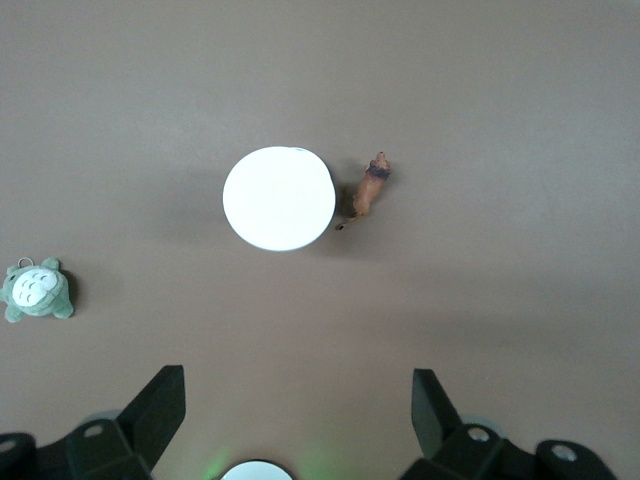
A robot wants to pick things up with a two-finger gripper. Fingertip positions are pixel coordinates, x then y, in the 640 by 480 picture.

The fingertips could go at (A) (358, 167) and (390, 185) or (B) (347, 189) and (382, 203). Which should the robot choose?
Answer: A

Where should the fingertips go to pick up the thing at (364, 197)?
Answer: [[360, 174], [386, 184]]

